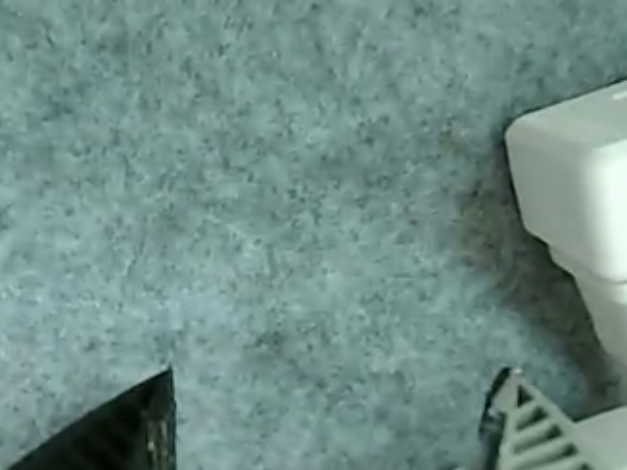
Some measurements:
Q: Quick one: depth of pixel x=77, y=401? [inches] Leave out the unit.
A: 5.2
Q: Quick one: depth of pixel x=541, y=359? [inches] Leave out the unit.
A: 6.0
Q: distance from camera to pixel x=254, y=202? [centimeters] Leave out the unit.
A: 13.5
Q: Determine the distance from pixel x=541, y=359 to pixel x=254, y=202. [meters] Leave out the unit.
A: 0.057
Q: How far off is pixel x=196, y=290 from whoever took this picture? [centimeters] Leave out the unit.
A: 13.4
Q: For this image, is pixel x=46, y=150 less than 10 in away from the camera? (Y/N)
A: Y.
